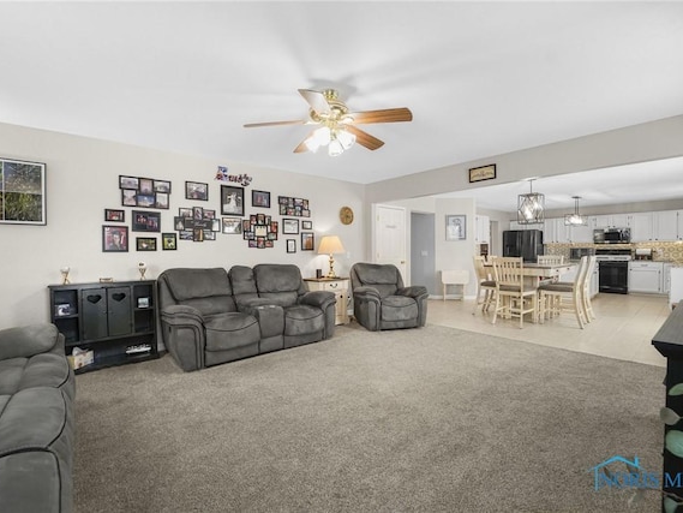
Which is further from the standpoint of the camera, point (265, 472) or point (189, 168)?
point (189, 168)

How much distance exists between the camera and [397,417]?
242cm

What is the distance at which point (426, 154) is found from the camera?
4.42 m

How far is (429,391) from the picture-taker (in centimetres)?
285

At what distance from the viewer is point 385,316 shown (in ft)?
16.0

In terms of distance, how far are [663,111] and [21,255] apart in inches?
240

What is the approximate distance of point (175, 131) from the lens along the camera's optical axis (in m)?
3.55

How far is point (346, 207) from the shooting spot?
6056mm

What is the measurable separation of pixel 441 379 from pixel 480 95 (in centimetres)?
242

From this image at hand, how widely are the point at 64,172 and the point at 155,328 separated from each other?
6.14 ft

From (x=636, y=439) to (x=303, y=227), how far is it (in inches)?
174

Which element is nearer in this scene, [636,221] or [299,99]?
[299,99]

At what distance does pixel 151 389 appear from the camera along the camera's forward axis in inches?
115

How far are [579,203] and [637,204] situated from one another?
135 cm

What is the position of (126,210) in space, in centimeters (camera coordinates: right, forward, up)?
(-246, 391, 52)

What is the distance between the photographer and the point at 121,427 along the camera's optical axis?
229cm

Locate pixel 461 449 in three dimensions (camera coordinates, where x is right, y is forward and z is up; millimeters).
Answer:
(704, 2032, -1134)

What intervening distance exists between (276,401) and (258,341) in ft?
4.04

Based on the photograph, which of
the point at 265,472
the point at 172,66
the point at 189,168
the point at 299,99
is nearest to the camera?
the point at 265,472

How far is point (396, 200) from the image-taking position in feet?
19.1

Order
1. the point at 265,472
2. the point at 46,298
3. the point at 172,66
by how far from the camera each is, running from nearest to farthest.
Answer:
the point at 265,472 < the point at 172,66 < the point at 46,298

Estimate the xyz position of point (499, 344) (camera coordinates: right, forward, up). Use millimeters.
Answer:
(1923, 4212, -1065)
